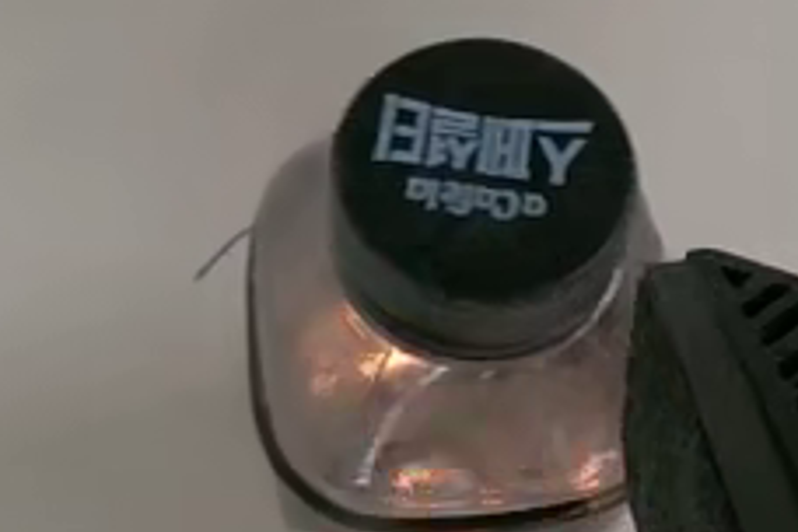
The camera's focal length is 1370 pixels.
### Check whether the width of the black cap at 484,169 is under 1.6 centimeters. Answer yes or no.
no

